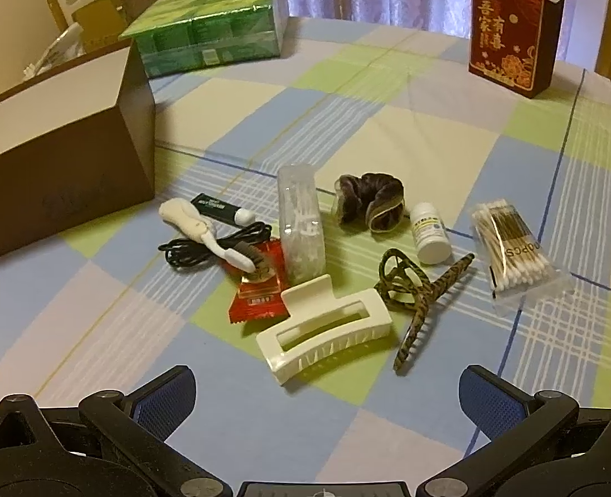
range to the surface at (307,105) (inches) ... 20.2
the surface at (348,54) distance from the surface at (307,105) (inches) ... 6.6
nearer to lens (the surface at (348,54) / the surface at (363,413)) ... surface at (363,413)
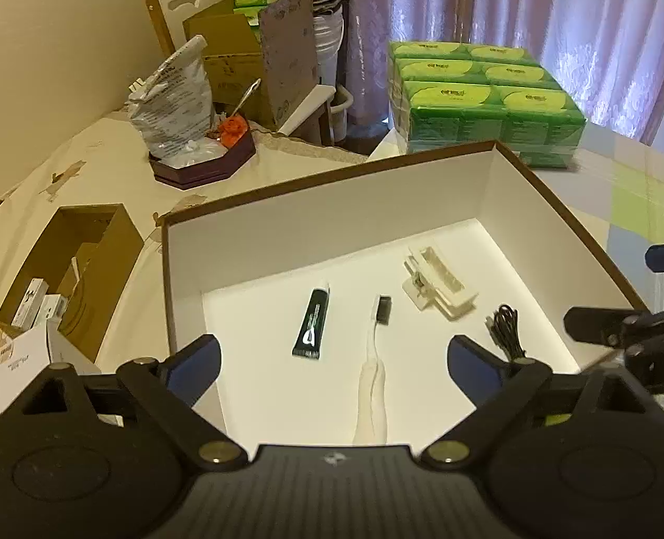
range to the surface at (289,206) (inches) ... 13.8
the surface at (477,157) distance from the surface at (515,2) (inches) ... 49.1
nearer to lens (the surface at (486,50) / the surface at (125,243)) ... surface at (486,50)
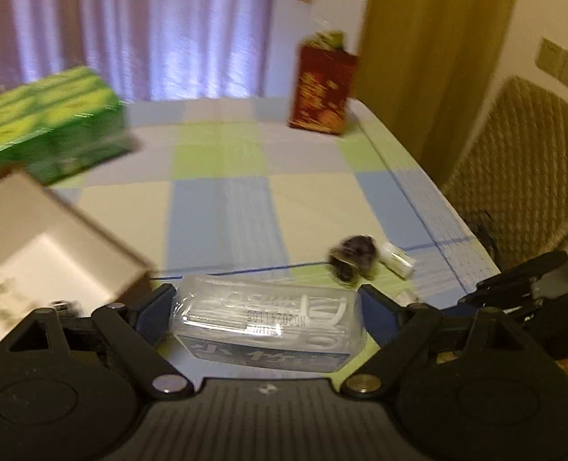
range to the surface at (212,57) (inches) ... 54.1
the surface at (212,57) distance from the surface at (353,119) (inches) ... 39.8
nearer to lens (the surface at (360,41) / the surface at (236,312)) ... surface at (236,312)
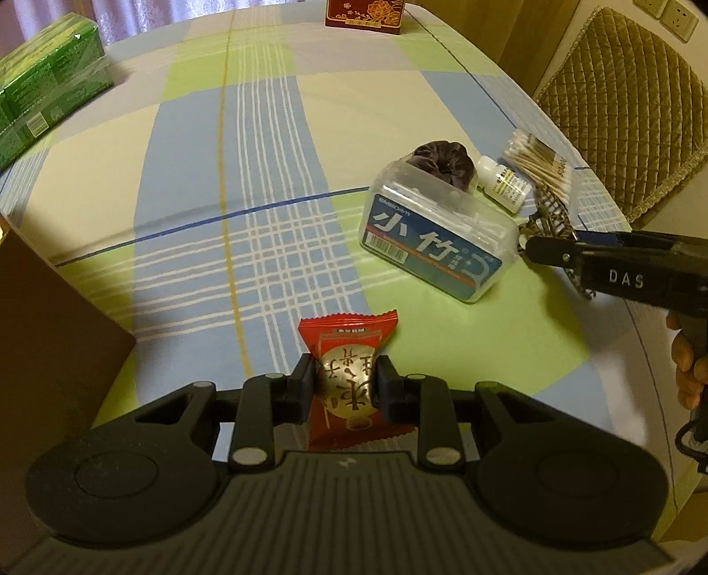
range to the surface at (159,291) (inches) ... 7.1
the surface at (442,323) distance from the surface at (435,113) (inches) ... 8.4
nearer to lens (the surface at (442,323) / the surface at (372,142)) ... surface at (442,323)
